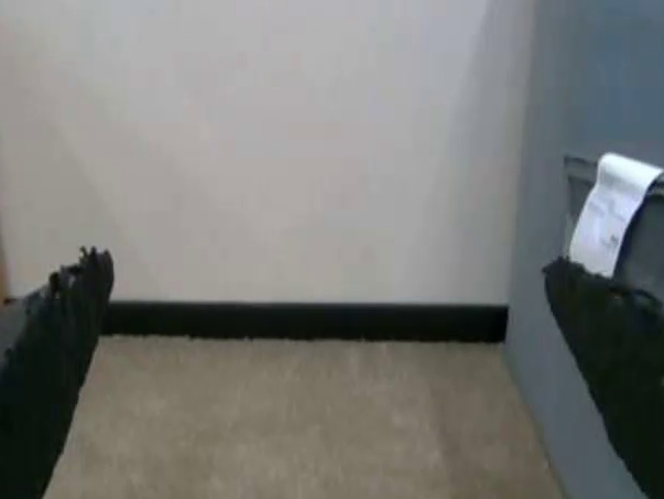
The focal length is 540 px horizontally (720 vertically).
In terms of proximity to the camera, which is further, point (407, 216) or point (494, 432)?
point (407, 216)

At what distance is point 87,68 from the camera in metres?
0.779

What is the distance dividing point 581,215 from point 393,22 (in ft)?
1.218

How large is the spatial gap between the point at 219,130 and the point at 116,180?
0.582ft

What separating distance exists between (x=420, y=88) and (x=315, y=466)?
426 mm

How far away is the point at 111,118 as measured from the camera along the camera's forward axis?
79.6cm

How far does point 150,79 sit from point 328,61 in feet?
0.871

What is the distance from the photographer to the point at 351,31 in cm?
77.3

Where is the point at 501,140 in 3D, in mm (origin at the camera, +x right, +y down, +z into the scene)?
(246, -119, 810)

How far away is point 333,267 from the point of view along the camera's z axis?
2.808 feet

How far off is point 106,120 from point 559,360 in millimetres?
670

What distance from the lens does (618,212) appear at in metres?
0.448

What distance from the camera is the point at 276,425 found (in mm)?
708

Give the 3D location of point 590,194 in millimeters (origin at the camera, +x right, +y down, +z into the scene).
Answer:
(229, -36, 496)

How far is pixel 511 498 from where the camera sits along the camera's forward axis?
0.616 m

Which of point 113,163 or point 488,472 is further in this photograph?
point 113,163

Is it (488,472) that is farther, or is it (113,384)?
(113,384)

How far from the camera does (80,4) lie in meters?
0.759

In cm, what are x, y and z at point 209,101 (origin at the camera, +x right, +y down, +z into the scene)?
(-18.3, -16.5, 79.3)

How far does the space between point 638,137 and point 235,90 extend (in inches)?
20.29

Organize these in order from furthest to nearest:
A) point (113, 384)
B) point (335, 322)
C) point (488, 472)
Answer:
point (335, 322) → point (113, 384) → point (488, 472)

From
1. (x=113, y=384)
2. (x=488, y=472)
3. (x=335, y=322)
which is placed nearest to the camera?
(x=488, y=472)

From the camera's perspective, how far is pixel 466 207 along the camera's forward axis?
2.740 ft
